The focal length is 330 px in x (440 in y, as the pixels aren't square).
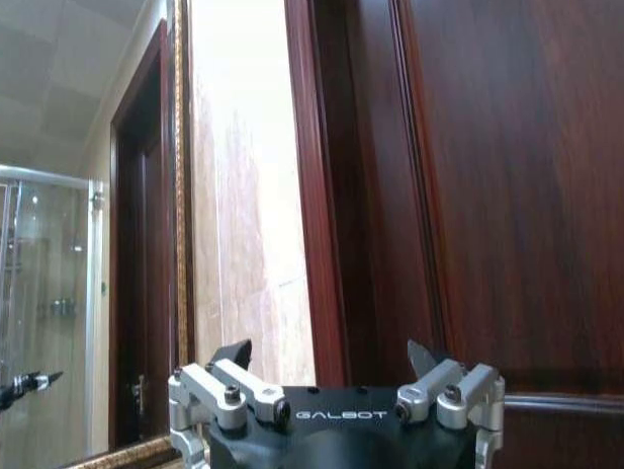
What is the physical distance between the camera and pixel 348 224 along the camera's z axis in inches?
26.40

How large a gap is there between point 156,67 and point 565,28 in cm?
118.1

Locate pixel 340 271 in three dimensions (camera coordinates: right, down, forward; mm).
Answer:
(53, 54, 634)

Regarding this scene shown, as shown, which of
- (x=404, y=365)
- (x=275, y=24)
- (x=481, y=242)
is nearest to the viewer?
(x=481, y=242)

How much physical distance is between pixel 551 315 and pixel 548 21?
1.060 feet

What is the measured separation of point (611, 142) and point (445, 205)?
224mm

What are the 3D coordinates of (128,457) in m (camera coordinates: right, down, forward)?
(-0.401, 0.365, 0.707)

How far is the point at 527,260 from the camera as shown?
1.582 ft

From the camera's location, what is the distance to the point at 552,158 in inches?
18.47

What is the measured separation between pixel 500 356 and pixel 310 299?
0.33 metres

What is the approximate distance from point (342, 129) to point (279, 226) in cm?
22.2

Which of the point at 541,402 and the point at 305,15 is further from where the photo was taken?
the point at 305,15

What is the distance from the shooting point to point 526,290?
1.576 ft

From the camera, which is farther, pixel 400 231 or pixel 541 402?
pixel 400 231

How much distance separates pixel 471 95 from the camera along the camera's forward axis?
559mm

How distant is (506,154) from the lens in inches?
20.23

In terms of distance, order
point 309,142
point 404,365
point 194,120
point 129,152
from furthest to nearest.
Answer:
point 129,152 > point 194,120 > point 309,142 > point 404,365

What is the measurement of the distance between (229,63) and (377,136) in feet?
1.79

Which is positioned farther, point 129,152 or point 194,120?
point 129,152

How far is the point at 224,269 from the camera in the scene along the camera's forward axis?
37.34 inches

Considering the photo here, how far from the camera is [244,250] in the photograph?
2.887 feet

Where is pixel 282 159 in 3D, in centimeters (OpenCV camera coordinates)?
(-7.2, -13.6, 79.3)

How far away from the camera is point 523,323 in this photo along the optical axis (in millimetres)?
480
